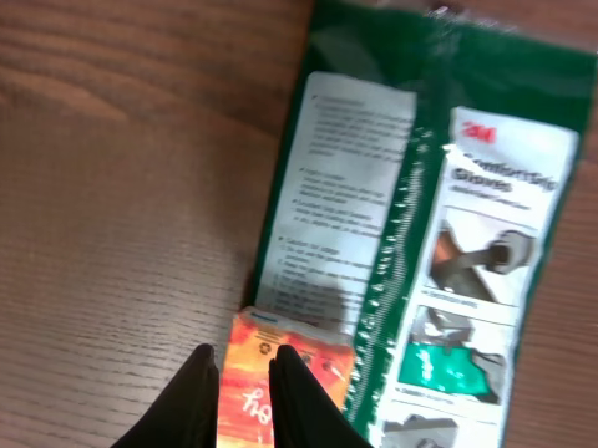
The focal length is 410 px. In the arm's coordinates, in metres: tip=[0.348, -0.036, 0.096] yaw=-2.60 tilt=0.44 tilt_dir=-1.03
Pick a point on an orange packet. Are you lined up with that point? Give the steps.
Orange packet: pixel (264, 330)
Spot straight below the gripper: (237, 290)
Error right in the image ~ 0.012 m
Error up in the image ~ -0.009 m
Image right, in the arm's axes = (cos(yaw), sin(yaw)) = (cos(-2.60), sin(-2.60)) = (-0.857, -0.516)
Image up, in the arm's axes = (-sin(yaw), cos(yaw)) = (0.516, -0.857)
Move = error right * image right + error up * image up = 0.012 * (-0.857, -0.516) + (-0.009) * (0.516, -0.857) = (-0.015, 0.002) m
Target = tip + move = (0.348, -0.036) + (-0.015, 0.002) = (0.333, -0.034) m
Length of the move = sqrt((-0.015)**2 + 0.002**2) = 0.015 m
Lined up (within 0.02 m)? 0.015 < 0.02, so yes
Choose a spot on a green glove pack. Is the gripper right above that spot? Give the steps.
Green glove pack: pixel (430, 154)
Spot straight below the gripper: (237, 290)
Error right in the image ~ 0.089 m
Error up in the image ~ 0.067 m
Image right, in the arm's axes = (cos(yaw), sin(yaw)) = (cos(-2.60), sin(-2.60)) = (-0.857, -0.516)
Image up, in the arm's axes = (-sin(yaw), cos(yaw)) = (0.516, -0.857)
Move = error right * image right + error up * image up = 0.089 * (-0.857, -0.516) + 0.067 * (0.516, -0.857) = (-0.042, -0.103) m
Target = tip + move = (0.348, -0.036) + (-0.042, -0.103) = (0.306, -0.139) m
Length of the move = sqrt((-0.042)**2 + (-0.103)**2) = 0.111 m
Lined up (within 0.02 m)? 0.111 >= 0.02, so no
